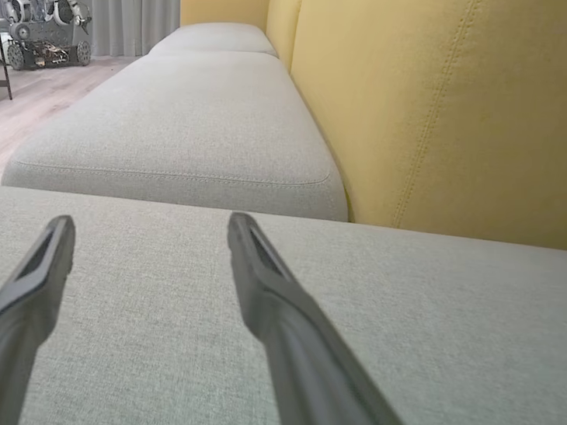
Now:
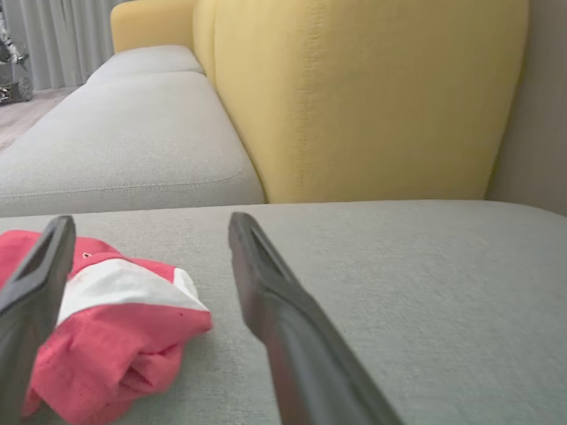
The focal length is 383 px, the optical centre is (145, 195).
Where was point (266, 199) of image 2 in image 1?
[351, 215]
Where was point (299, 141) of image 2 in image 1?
[416, 152]
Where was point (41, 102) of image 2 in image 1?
[98, 68]
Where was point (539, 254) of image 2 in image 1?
out of view
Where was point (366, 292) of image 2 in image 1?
[540, 388]
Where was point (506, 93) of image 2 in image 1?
out of view
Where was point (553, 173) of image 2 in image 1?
out of view
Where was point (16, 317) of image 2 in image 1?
on the gripper
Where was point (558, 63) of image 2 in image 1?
out of view
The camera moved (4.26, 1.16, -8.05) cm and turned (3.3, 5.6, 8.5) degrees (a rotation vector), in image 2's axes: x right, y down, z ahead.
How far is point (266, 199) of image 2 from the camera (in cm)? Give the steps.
Same point in image 1: (351, 215)
Lens distortion: small
With the camera's turn undone = (351, 215) rotated by (-3.3, -5.6, -8.5) degrees = (308, 209)
Shift in x = 308 - 266 = 42 px
Pixels from centre = 308 - 145 = 163 px
Depth = (focal length * move right - pixels from centre * move ahead) / shift = (383 * 4.26 - 163 * (-8.05)) / 42 = (1631.58 - (-1312.15)) / 42 = 2943.73 / 42 = 70.1 cm
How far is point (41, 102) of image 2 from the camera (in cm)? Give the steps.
Same point in image 1: (98, 68)
Lens distortion: small
With the camera's turn undone = (98, 68) rotated by (-3.3, -5.6, -8.5) degrees = (44, 101)
Shift in x = 44 - 41 = 3 px, too small to triangulate
Depth by eye ~ 328.1 cm
